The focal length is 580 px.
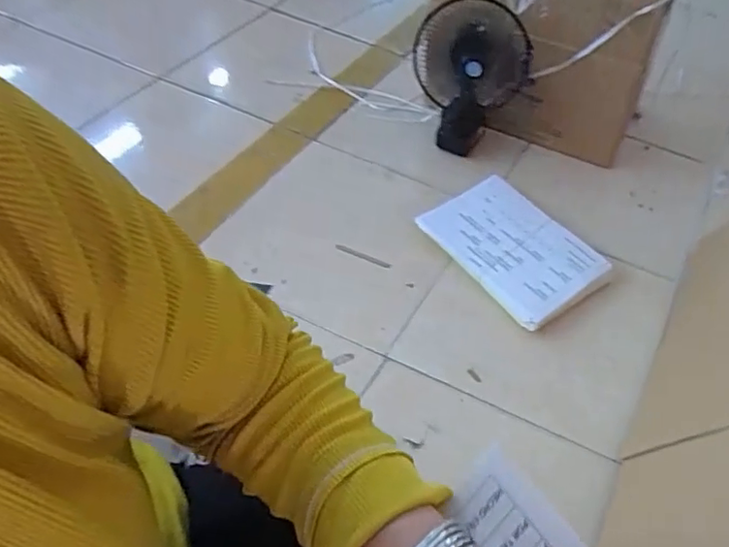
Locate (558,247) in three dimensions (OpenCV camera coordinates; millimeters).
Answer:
(356, -48, 1020)

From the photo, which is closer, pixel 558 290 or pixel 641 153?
pixel 558 290

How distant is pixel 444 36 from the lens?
3.988 ft

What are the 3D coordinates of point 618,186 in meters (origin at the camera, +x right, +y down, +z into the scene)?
(0.541, -0.187, 1.172)

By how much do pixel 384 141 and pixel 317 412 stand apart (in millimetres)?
1057

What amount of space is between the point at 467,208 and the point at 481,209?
27 millimetres

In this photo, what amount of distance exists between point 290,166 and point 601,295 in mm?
694

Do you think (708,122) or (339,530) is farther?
(708,122)

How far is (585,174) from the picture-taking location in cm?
121.1

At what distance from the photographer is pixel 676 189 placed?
114.5 centimetres

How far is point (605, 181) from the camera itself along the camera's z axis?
3.898ft

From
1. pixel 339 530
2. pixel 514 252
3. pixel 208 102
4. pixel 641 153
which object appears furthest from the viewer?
pixel 208 102

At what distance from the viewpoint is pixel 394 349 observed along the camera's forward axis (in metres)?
0.937

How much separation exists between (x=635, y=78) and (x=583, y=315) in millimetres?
502

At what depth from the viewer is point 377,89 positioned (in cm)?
139.9

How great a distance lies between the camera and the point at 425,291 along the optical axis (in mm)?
1007

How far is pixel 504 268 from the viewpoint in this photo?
39.62 inches

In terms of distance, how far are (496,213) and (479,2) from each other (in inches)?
14.97

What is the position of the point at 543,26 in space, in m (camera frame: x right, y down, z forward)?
(0.346, -0.471, 1.102)

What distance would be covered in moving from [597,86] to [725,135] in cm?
46.6

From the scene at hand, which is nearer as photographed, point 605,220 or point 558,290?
point 558,290

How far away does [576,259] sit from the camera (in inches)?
39.39

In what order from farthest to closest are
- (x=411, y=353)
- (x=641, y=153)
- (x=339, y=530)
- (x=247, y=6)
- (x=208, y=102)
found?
(x=247, y=6), (x=208, y=102), (x=641, y=153), (x=411, y=353), (x=339, y=530)
